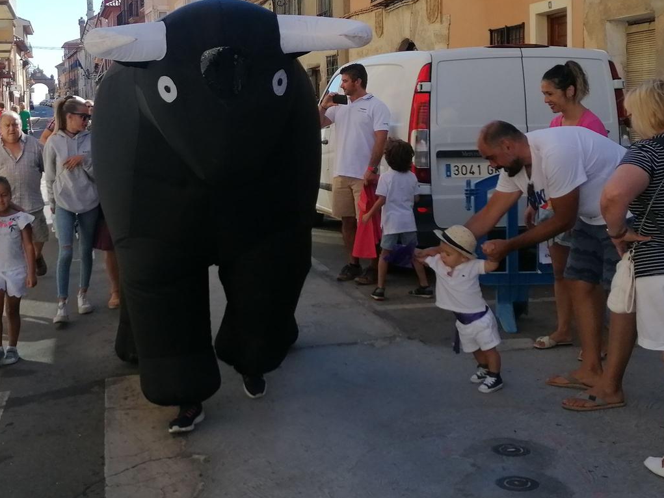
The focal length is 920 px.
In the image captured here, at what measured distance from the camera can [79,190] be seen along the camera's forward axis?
641cm

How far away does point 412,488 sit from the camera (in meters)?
3.75

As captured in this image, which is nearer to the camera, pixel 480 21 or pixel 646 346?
pixel 646 346

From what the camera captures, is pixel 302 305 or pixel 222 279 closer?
pixel 222 279

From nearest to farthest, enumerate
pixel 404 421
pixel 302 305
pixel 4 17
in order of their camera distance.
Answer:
1. pixel 404 421
2. pixel 302 305
3. pixel 4 17

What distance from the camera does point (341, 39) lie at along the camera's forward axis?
4070mm

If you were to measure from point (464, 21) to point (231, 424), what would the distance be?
13.4 m

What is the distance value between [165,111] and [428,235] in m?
3.95

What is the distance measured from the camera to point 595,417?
14.8ft

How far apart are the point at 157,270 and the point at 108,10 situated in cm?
5895

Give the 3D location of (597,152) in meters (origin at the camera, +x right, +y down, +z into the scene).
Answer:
(1.35, -0.50, 4.77)

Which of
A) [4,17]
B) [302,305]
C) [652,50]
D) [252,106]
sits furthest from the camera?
[4,17]

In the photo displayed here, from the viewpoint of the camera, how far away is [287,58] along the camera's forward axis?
3921 millimetres

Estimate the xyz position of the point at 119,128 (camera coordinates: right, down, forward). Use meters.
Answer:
(-0.93, -0.53, 3.98)

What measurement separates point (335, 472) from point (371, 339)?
6.66 ft

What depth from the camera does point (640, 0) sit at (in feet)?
39.0

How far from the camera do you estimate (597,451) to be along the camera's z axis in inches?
162

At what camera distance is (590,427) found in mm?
4391

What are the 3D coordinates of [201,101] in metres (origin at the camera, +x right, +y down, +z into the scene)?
(-0.52, -0.59, 3.62)

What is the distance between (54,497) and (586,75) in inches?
213

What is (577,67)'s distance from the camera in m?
5.39

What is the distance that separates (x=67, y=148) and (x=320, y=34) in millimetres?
3050
